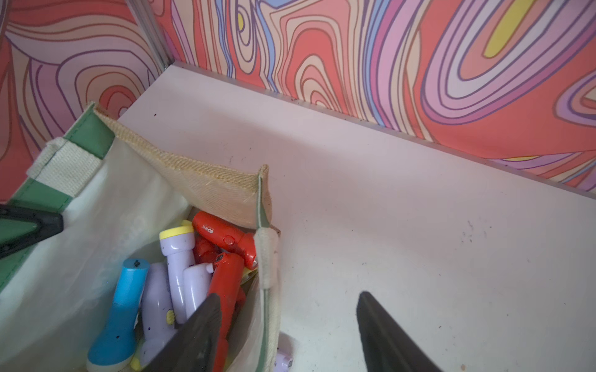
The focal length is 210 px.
If you measured straight from the surface at (509, 43) to the surface at (461, 200) with a ruler, what would you get? Report lengths in millimetres.
~262 mm

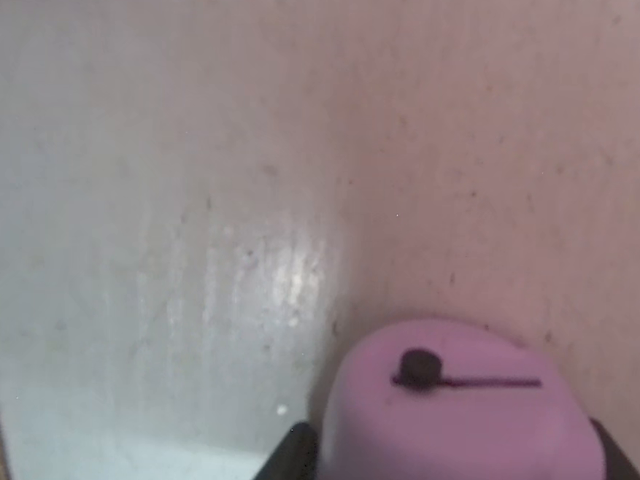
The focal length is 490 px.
If you measured straight from the surface at (91, 471) to the surface at (621, 265) with a ruler, what would you get? Report lengths in millimetres.
~113 mm

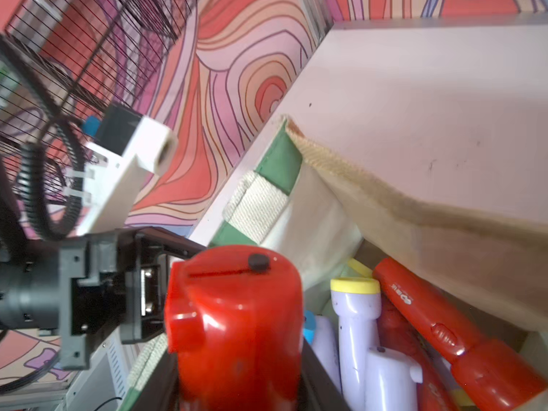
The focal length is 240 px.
If you measured straight from the surface at (433, 333) to the surface at (456, 100) with a ruler, what would you get? Report lengths in millimetres.
~308 mm

